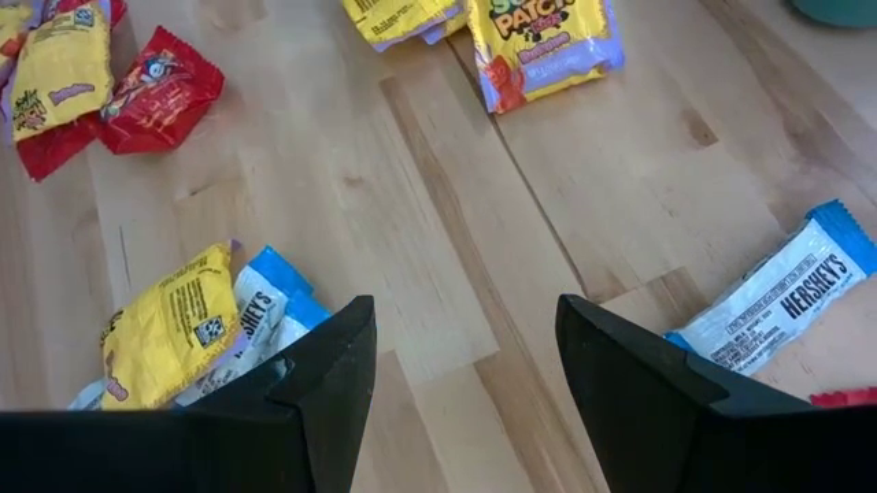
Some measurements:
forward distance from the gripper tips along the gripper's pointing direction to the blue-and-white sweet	55 mm
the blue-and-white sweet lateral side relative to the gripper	right
